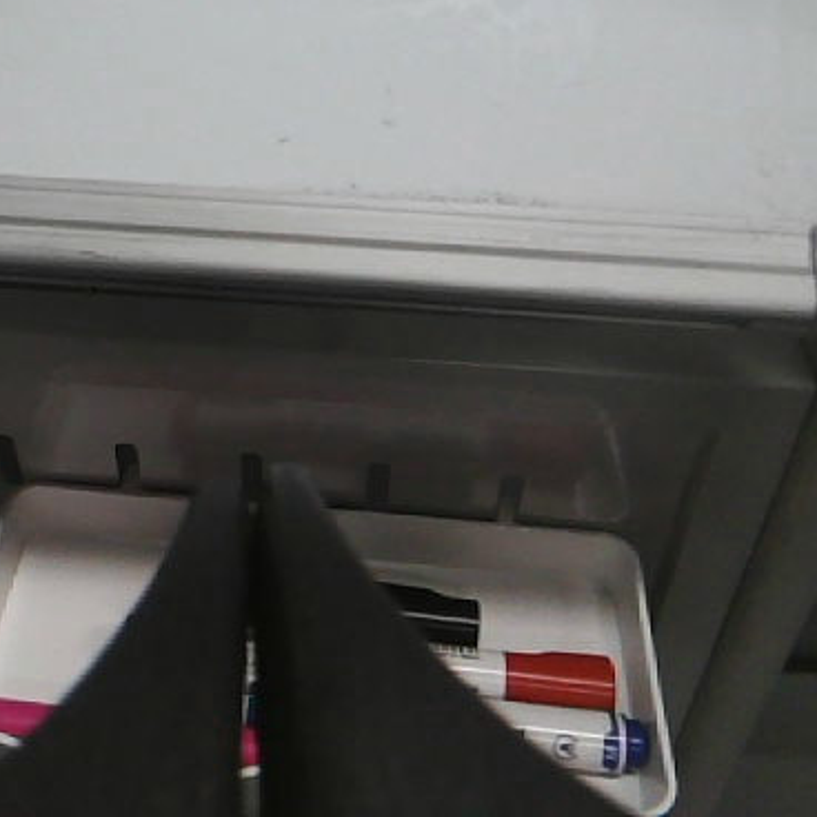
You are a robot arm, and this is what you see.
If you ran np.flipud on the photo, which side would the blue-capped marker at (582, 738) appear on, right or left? right
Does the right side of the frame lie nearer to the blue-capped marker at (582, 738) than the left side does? yes
